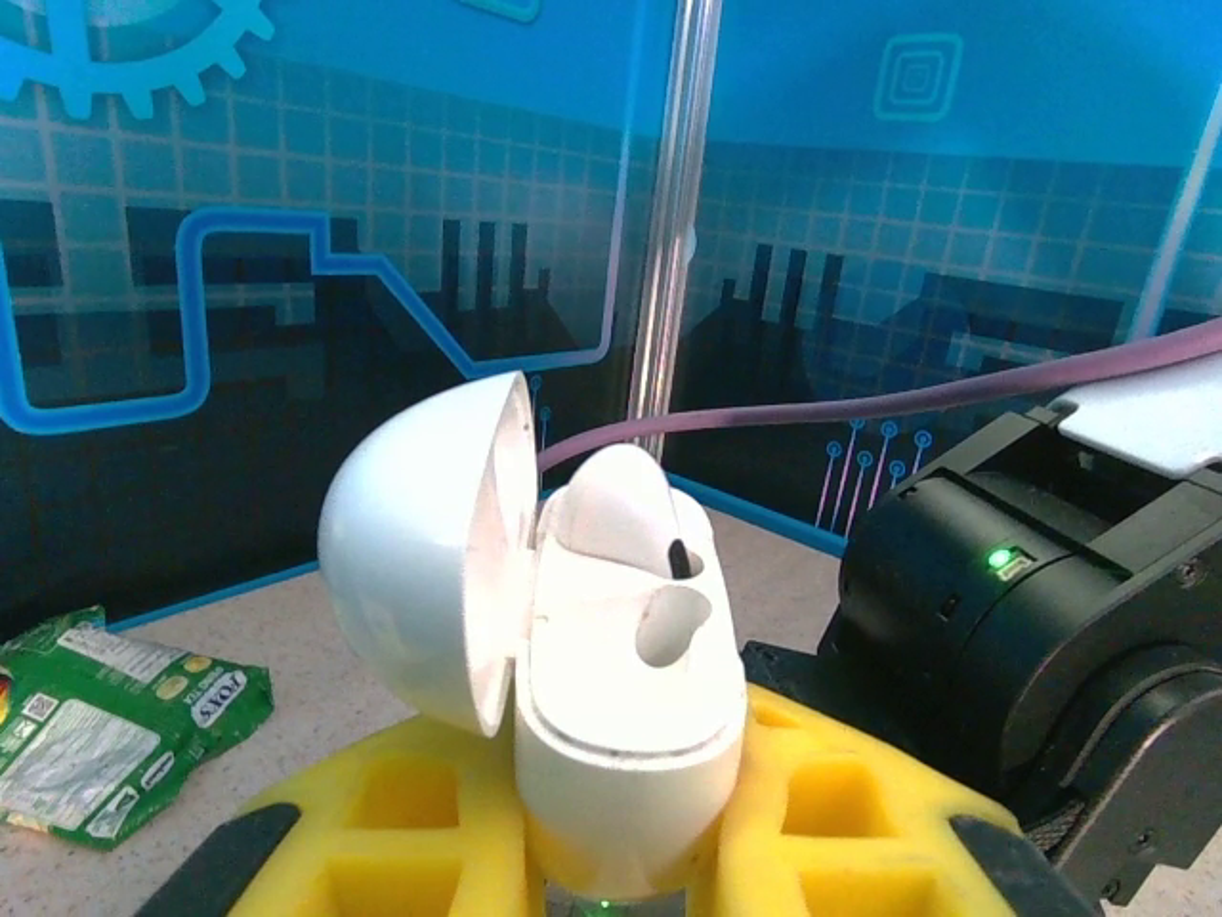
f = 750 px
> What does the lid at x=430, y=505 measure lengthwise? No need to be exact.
The overall length of the lid at x=430, y=505 works out to 28 mm.
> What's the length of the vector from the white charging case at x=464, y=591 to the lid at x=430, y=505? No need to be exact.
The actual distance between the white charging case at x=464, y=591 and the lid at x=430, y=505 is close to 8 mm.
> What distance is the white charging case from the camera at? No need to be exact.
The distance between the lens and the white charging case is 54 mm.
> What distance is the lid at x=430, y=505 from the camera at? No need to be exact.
By my estimate, the lid at x=430, y=505 is 58 mm from the camera.
